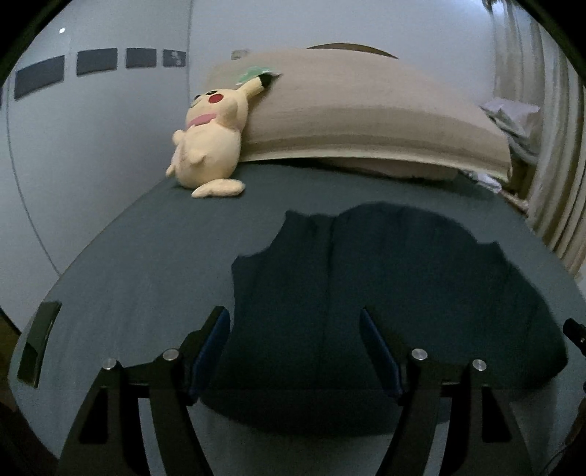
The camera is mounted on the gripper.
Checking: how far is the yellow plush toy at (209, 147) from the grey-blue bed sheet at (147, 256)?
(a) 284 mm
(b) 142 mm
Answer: (a) 284 mm
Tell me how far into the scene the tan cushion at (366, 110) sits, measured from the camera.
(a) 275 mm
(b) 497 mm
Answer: (b) 497 mm
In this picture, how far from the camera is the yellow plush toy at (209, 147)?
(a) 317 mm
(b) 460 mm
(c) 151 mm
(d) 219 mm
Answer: (b) 460 mm
